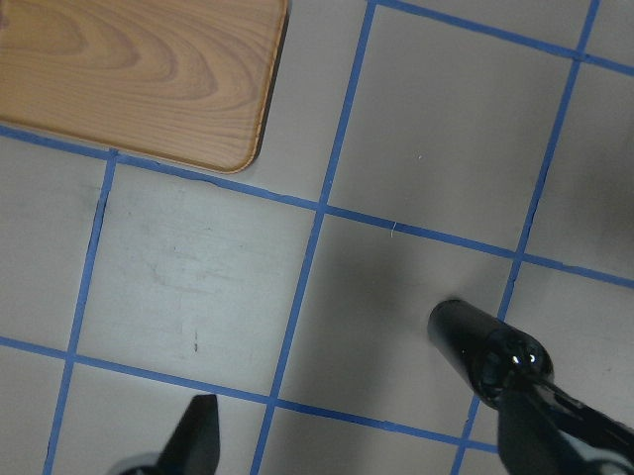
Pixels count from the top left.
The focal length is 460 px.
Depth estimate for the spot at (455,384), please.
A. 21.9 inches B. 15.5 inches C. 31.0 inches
A. 21.9 inches
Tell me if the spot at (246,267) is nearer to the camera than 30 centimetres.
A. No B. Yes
A. No
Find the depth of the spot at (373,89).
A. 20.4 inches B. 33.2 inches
A. 20.4 inches
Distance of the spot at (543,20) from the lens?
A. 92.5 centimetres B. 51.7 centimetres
B. 51.7 centimetres
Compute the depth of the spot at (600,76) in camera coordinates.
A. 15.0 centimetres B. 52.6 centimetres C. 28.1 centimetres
B. 52.6 centimetres
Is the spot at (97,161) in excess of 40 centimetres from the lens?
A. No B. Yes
B. Yes
